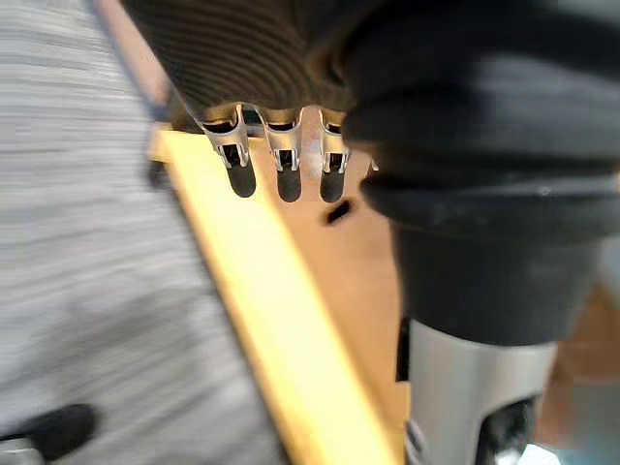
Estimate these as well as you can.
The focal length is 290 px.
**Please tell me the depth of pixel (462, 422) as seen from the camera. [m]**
About 0.060 metres.

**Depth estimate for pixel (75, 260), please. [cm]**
About 52.6 centimetres.

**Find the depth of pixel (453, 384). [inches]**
About 2.3 inches.

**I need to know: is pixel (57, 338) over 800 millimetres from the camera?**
No.

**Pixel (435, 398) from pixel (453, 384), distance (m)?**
About 0.007 metres.

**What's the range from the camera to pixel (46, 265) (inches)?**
About 19.7 inches.

